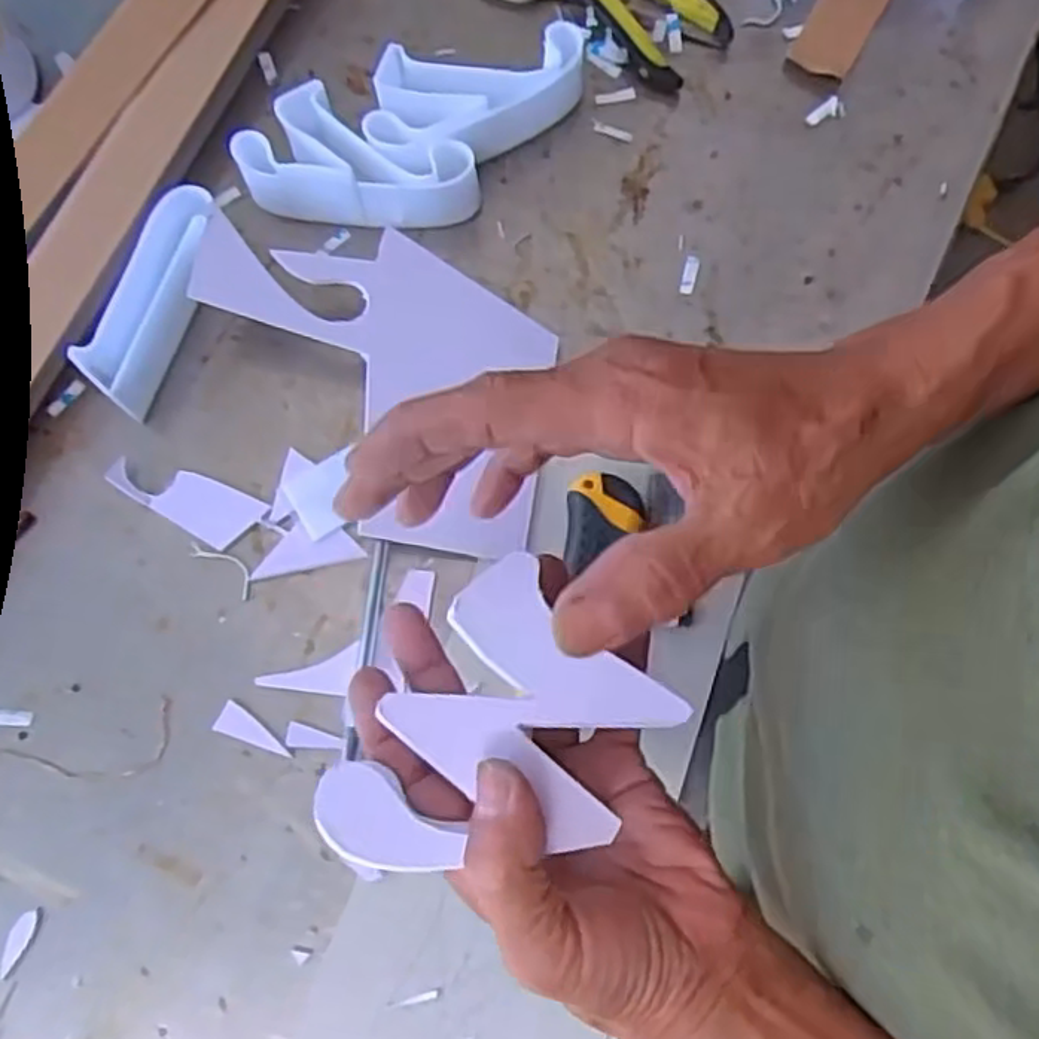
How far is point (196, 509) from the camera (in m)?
0.513
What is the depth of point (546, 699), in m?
0.295
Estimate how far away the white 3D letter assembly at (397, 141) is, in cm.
55.0
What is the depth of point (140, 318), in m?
0.507
